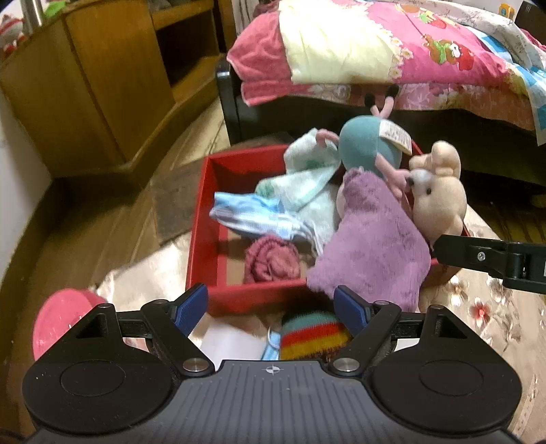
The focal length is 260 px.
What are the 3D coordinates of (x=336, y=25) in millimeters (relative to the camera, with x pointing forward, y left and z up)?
(313, -107, 342)

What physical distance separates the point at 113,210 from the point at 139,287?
58.9 centimetres

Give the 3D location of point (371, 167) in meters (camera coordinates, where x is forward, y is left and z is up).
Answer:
(0.244, -0.103, 0.065)

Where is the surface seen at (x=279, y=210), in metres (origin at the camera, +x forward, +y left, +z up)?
(0.267, -0.007, 0.022)

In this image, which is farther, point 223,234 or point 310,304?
point 223,234

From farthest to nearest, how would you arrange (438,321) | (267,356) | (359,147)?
(359,147) → (267,356) → (438,321)

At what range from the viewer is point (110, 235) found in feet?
2.190

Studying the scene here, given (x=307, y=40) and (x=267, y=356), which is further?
(x=307, y=40)

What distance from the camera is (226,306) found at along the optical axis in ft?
0.762

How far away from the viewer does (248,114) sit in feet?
1.449

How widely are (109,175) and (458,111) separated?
3.086 ft

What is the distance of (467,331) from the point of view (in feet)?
0.198

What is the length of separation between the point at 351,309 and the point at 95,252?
776 mm

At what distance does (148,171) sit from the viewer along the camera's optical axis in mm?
761

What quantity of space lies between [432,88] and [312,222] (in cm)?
35.9

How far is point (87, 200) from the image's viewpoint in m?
0.773

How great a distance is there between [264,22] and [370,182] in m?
0.398

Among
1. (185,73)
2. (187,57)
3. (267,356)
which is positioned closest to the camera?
(267,356)

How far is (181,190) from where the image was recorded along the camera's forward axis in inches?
15.39

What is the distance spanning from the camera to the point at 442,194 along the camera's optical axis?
0.196m

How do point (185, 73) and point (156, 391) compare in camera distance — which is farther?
point (185, 73)

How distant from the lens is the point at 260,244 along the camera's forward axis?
0.819 ft

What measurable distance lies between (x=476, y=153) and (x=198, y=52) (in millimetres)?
1419
